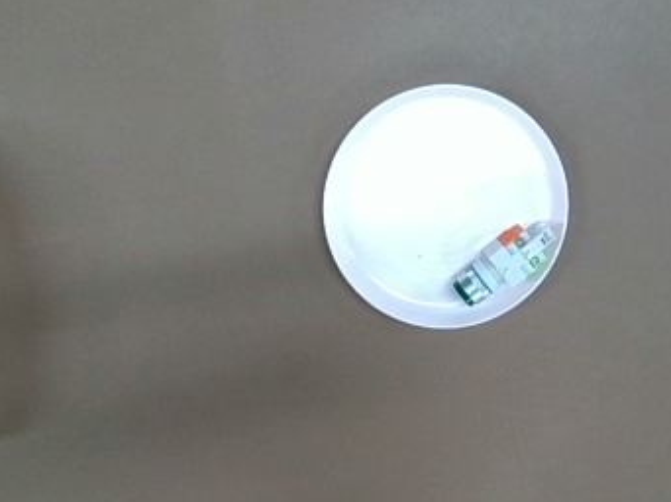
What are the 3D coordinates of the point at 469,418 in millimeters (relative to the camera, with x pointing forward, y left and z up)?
(613, -110, -137)

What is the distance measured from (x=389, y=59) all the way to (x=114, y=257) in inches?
10.41

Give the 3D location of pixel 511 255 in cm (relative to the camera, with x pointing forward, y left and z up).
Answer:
(55.4, -13.0, -0.4)

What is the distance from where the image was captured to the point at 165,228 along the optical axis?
0.60 meters

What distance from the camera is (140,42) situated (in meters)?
0.58

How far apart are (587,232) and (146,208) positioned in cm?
34.5

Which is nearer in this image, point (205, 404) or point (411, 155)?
point (411, 155)

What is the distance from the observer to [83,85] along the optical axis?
0.59m

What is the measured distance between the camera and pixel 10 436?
0.64 metres

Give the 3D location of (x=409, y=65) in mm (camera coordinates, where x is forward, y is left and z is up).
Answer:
(571, -56, 139)

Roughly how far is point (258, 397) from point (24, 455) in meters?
0.21

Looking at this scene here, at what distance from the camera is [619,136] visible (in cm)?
56.9

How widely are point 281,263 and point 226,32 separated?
7.08 inches

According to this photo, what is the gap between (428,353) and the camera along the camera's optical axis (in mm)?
606

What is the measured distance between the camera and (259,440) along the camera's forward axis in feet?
2.06

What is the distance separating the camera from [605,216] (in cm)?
57.9

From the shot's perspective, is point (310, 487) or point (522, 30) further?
point (310, 487)

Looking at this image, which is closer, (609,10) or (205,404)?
(609,10)

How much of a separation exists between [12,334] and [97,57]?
23.2 centimetres

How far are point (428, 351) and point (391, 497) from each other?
0.13 metres

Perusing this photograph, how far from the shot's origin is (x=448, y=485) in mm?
623
